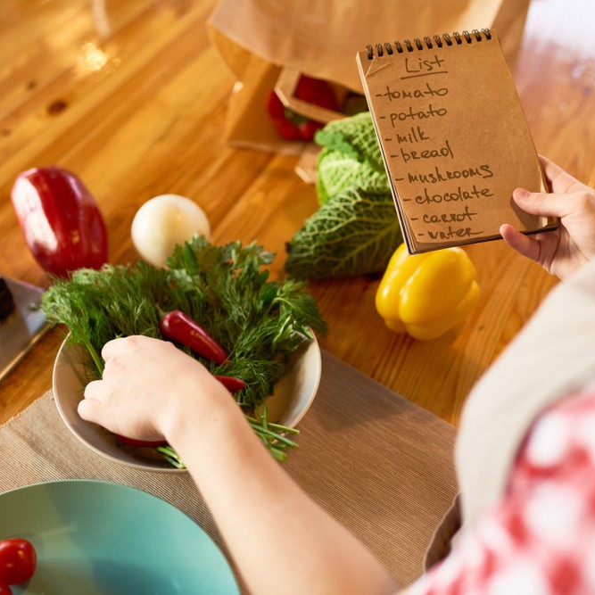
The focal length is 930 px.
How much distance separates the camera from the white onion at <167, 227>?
81.7 cm.
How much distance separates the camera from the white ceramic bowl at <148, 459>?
67.4 cm.
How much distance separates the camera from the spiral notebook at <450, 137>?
70.6 cm.
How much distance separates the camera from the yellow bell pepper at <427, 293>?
75.7 cm.
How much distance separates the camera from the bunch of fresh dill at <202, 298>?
74.8 cm.
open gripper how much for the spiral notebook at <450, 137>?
11.3 cm.
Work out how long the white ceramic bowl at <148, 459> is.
19.4 cm.
